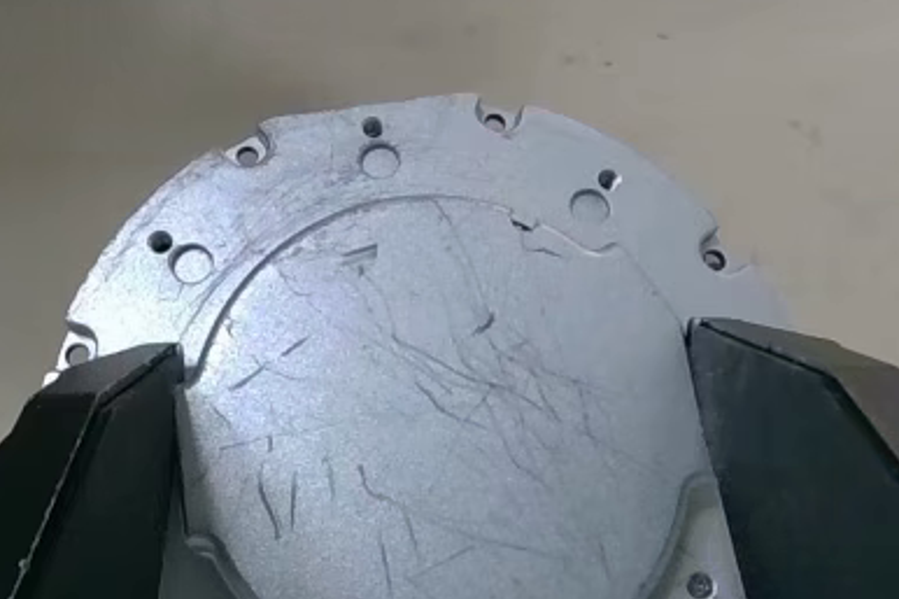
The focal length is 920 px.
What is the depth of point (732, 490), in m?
0.091
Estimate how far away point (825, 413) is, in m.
0.074
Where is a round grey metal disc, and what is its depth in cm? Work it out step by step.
Location: (429, 304)
Opposite edges: (221, 569), (673, 184)
Size in the image = sqrt((673 - 221)^2 + (569 - 184)^2) = 594 px
Actual size: about 6.6 cm
Distance from the camera = focal length * actual size / size in the image = 920 * 6.6 / 594 = 10.2 cm
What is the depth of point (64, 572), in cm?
6.5
